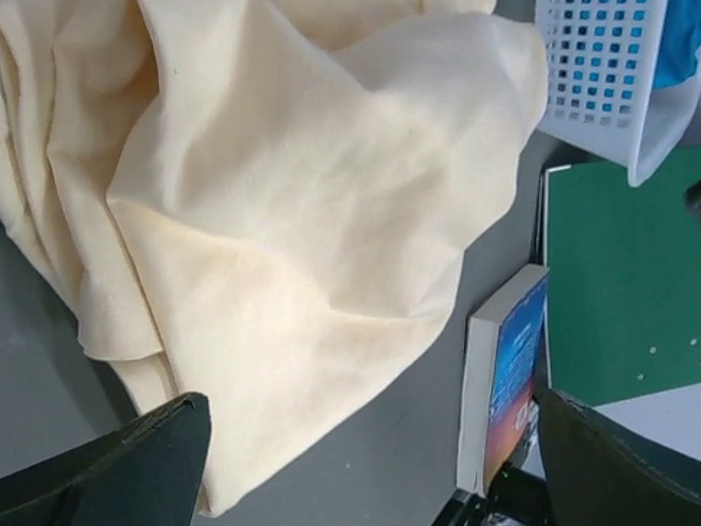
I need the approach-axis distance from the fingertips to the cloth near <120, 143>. 7.9 centimetres.
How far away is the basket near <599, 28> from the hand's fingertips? 39.8 centimetres.
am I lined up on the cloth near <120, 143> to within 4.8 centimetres No.
